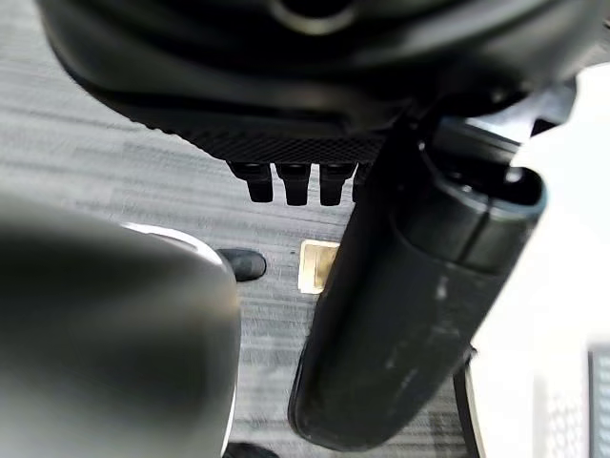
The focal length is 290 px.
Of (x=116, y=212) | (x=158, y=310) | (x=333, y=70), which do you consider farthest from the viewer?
(x=116, y=212)

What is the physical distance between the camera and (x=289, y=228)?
0.628 meters

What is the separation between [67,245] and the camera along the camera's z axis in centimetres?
6.8

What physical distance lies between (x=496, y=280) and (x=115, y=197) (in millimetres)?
682

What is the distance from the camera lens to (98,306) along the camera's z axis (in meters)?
0.065

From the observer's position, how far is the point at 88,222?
81 mm

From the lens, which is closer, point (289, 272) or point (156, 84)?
point (156, 84)

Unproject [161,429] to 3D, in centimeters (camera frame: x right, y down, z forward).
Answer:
(-3.8, 4.5, 6.9)

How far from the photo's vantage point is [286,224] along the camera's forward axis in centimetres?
62.8

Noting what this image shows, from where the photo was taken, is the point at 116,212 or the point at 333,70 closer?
the point at 333,70

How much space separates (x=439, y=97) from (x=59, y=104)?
800mm

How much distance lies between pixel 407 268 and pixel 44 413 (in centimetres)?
6.7

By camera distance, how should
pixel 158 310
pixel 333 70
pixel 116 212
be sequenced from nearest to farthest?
1. pixel 333 70
2. pixel 158 310
3. pixel 116 212

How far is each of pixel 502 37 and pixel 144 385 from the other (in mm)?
96

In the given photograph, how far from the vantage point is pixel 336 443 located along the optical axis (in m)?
0.078

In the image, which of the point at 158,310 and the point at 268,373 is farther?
the point at 268,373

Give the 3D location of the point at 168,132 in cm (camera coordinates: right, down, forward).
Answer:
(-3.4, -2.5, 6.5)

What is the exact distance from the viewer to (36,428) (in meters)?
0.046

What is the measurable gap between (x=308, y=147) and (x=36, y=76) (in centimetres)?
82.5

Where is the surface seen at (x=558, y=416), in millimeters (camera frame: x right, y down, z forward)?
(245, 178, 294)

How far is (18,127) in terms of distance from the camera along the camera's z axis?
1.806 ft

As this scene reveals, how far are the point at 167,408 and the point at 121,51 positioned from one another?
0.253 feet

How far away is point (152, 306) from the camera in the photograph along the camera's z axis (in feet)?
0.256
